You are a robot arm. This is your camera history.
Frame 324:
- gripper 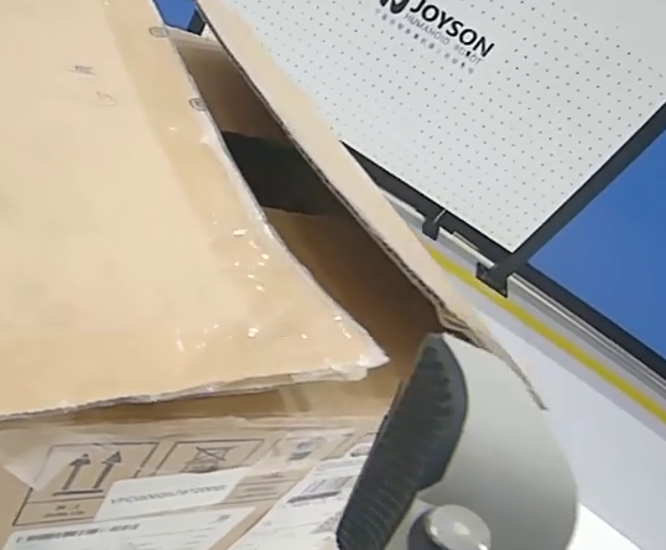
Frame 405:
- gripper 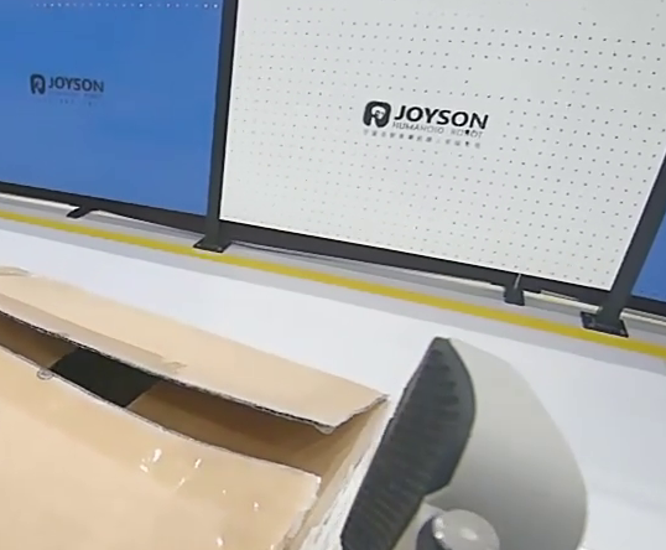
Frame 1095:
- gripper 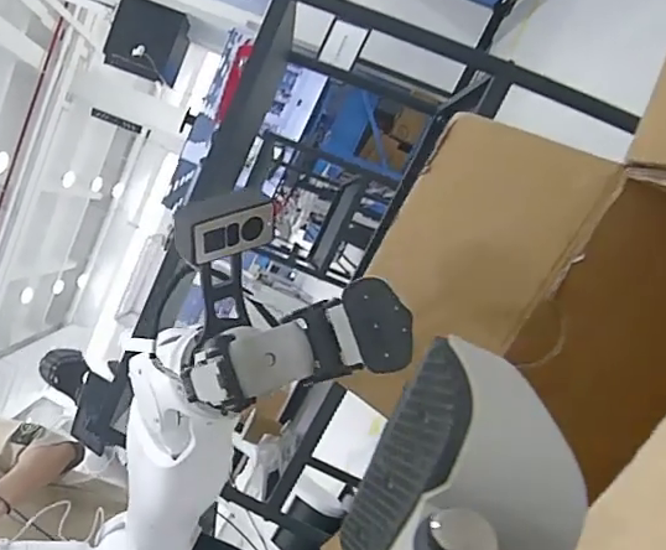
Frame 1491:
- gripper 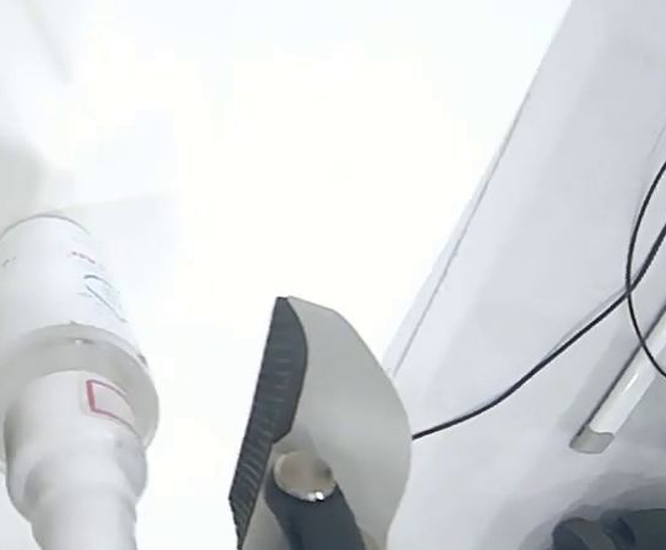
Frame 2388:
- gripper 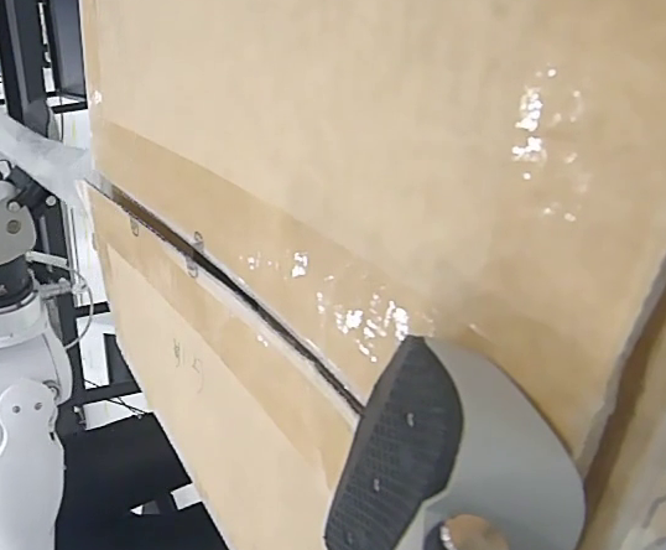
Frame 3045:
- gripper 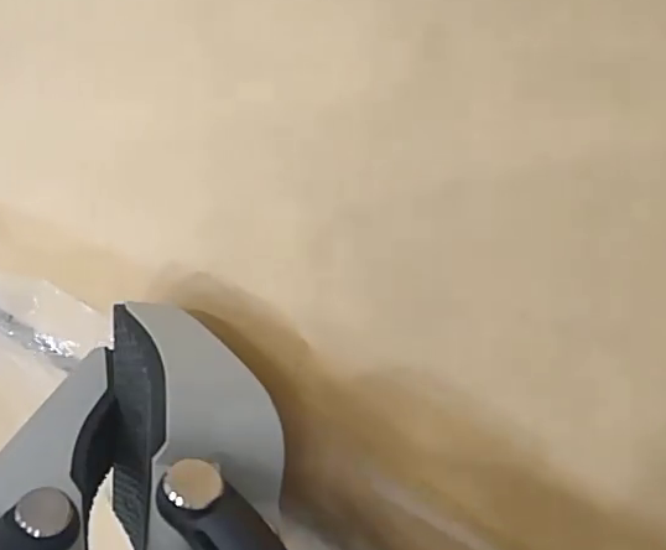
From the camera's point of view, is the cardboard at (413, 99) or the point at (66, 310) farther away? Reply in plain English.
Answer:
Between the point at (66, 310) and the cardboard at (413, 99), the object deeper in the scene is the point at (66, 310).
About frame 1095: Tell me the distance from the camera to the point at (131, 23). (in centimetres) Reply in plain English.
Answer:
The camera depth at the point at (131, 23) is 370.5 centimetres.
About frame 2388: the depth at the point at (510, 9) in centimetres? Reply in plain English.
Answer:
Judging by eye, the point at (510, 9) is 9.1 centimetres from the camera.
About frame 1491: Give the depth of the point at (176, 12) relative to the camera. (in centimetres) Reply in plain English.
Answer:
From where the picture was taken, the point at (176, 12) is about 18.3 centimetres away.
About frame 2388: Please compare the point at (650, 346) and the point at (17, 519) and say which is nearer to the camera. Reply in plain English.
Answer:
Of the two, the point at (650, 346) and the point at (17, 519), the one nearest the camera is the point at (650, 346).
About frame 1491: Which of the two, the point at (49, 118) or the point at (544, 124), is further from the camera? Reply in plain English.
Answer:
In terms of distance to the camera, between the point at (49, 118) and the point at (544, 124) the larger belongs to the point at (544, 124).
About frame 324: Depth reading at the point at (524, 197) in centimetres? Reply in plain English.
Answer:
The depth of the point at (524, 197) is 251.5 centimetres.
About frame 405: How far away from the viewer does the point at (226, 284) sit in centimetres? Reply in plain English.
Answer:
The range from the camera to the point at (226, 284) is 229.4 centimetres.
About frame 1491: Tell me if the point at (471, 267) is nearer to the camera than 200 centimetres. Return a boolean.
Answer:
True
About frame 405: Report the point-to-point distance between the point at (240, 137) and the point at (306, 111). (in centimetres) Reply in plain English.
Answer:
The segment joining the point at (240, 137) and the point at (306, 111) has a length of 28.2 centimetres.
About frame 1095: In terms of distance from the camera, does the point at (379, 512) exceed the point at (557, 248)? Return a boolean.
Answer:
False
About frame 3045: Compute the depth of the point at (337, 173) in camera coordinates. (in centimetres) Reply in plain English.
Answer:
The camera sees the point at (337, 173) at a depth of 9.3 centimetres.
